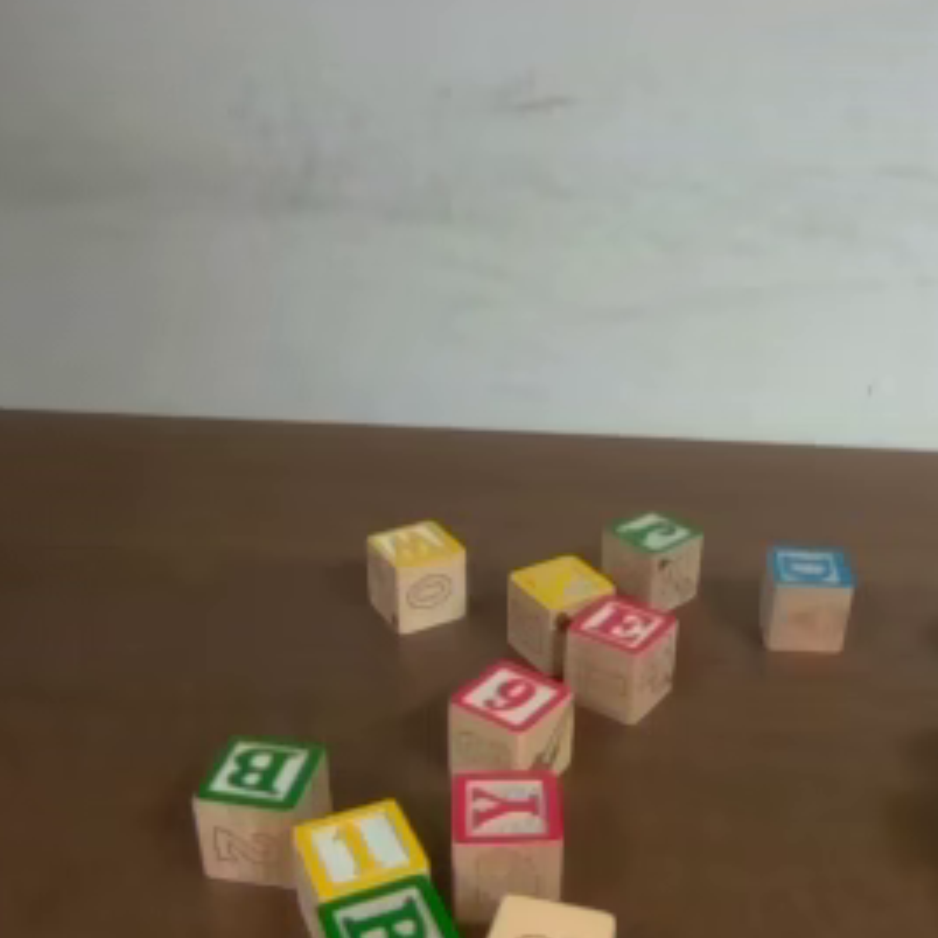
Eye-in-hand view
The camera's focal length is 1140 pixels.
<question>I'm about to grab the yellow-faced cube at 418,561. How wide is it (cm)?</question>
<answer>3.7 cm.</answer>
<question>Report the depth value at the yellow-faced cube at 418,561. Answer in cm.</question>
<answer>43.8 cm.</answer>
